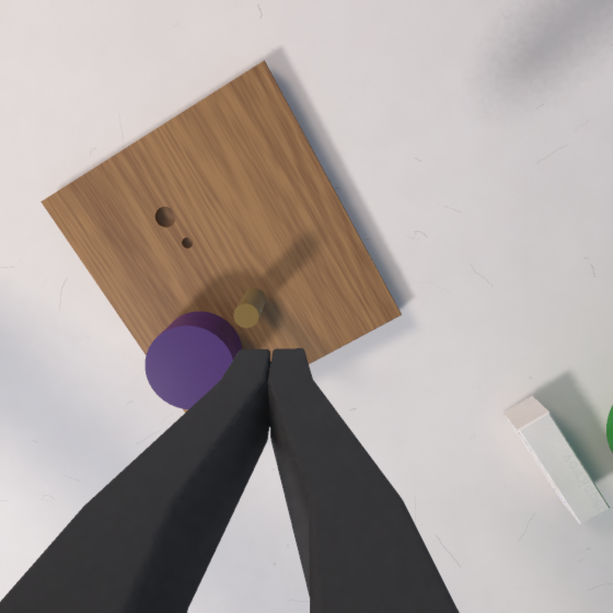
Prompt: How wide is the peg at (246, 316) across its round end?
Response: Roughly 1.1 cm.

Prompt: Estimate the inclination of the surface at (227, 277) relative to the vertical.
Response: Roughly 90 degrees.

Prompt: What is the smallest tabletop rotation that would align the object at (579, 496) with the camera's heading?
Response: Roughly 37 degrees.

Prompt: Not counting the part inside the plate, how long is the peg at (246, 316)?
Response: Roughly 3.3 cm.

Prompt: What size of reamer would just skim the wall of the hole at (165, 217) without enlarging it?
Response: Roughly 1.0 cm.

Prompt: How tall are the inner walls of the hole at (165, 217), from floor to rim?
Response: Roughly 0.4 cm.

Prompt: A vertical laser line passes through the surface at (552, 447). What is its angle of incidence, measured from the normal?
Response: Roughly 0 degrees.

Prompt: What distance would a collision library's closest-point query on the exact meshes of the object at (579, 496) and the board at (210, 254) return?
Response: Roughly 8.3 cm.

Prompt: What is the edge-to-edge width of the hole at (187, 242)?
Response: Roughly 0.5 cm.

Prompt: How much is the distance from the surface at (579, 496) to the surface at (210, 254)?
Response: Roughly 22.8 cm.

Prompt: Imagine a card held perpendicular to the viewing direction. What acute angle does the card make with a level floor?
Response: Roughly 14 degrees.

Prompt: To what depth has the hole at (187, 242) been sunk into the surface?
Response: Roughly 0.3 cm.

